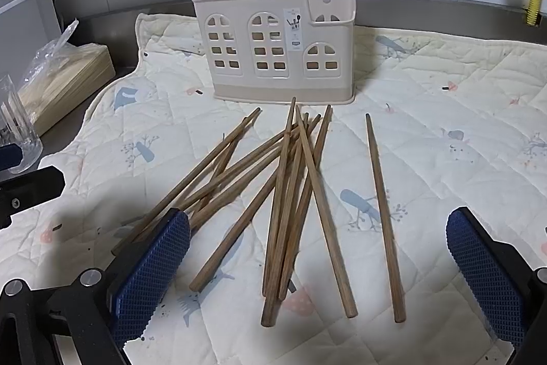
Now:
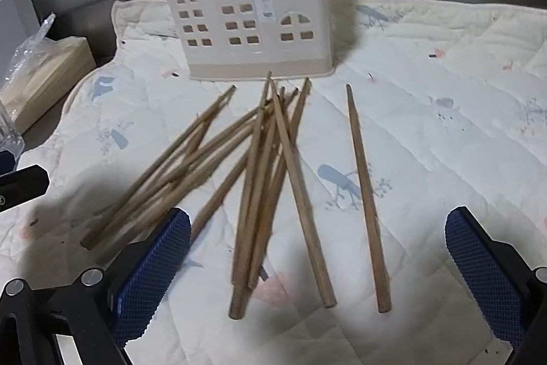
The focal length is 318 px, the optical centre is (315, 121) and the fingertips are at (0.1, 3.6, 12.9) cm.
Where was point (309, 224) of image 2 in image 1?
[333, 242]
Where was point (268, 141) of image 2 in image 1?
[295, 164]
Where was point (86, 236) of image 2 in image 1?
[117, 246]
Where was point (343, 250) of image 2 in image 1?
[364, 268]
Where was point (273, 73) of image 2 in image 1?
[297, 99]
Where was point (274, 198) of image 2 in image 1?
[301, 218]
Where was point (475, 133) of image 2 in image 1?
[482, 165]
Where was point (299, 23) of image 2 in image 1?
[325, 53]
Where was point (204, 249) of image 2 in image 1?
[235, 263]
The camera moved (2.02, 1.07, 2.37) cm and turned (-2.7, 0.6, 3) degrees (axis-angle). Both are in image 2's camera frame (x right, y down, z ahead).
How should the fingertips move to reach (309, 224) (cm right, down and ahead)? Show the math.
Same point in image 1: (333, 242)
Lens distortion: too large to triangulate
Estimated depth ≈ 21.1 cm
Right of the camera ≈ -0.4 cm
Down from the camera ≈ 7.1 cm
Offset = (right, down, depth) − fingertips = (-0.4, 7.1, 21.1) − (0.1, 3.6, 12.9) = (-0.5, 3.5, 8.2) cm
Between the fingers? no
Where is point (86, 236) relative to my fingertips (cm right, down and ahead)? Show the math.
Same point in image 1: (117, 246)
Lens distortion: too large to triangulate
Estimated depth ≈ 19.9 cm
Right of the camera ≈ -18.8 cm
Down from the camera ≈ 9.4 cm
Offset = (right, down, depth) − fingertips = (-18.8, 9.4, 19.9) − (0.1, 3.6, 12.9) = (-18.9, 5.8, 7.0) cm
Between the fingers? no
